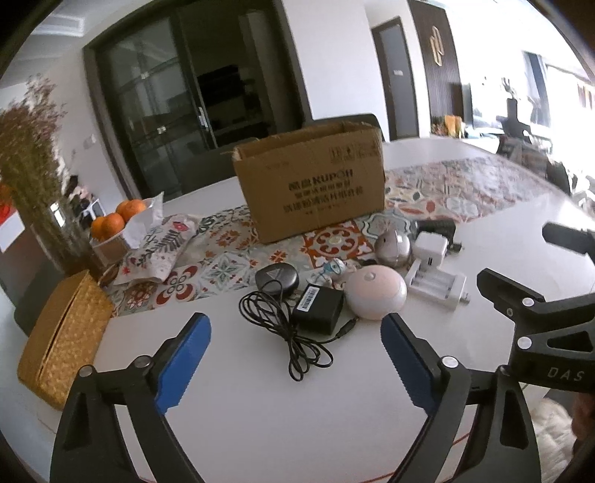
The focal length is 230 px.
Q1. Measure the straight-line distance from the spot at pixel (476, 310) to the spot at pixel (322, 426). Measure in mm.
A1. ~210 mm

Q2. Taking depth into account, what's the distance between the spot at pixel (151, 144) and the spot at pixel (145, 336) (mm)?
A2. ~1730 mm

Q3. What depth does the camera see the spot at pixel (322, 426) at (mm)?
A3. ~156 mm

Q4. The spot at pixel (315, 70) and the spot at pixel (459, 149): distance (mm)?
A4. ~1132 mm

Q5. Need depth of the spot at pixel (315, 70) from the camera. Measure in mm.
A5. ~1187 mm

